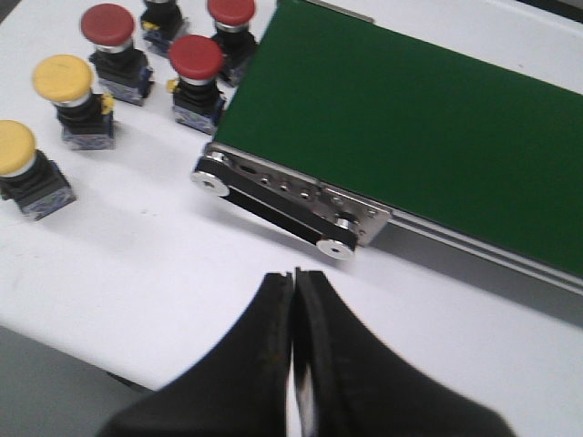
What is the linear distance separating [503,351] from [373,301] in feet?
0.327

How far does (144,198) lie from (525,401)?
1.031 ft

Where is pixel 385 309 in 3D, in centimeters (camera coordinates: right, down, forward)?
(7.0, 8.2, 33.3)

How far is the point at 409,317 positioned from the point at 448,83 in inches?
7.01

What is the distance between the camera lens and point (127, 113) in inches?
14.82

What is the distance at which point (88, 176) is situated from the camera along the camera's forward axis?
349mm

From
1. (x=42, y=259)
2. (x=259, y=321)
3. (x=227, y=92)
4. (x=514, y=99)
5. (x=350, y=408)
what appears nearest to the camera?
(x=350, y=408)

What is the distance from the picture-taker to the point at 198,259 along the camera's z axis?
33.2 centimetres

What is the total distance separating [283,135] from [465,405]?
25.5cm

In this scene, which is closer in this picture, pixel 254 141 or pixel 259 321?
pixel 259 321

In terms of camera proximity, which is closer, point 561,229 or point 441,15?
point 561,229

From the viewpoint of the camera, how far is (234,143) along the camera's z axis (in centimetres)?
29.6

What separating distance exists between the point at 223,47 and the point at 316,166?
0.141 metres

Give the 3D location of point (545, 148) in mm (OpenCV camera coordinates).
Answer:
(182, -36, 324)

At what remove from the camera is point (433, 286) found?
0.345m

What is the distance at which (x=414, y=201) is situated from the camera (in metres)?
0.295

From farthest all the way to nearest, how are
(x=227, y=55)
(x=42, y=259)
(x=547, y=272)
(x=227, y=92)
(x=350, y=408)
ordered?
1. (x=227, y=92)
2. (x=227, y=55)
3. (x=42, y=259)
4. (x=547, y=272)
5. (x=350, y=408)

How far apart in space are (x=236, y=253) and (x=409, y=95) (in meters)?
0.175

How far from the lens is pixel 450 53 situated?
0.352 metres

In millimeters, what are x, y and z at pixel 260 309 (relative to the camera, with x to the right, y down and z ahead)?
(-7, 24, 96)

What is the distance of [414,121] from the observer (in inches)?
12.68

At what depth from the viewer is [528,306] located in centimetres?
34.7

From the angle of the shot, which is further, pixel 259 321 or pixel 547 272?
pixel 547 272
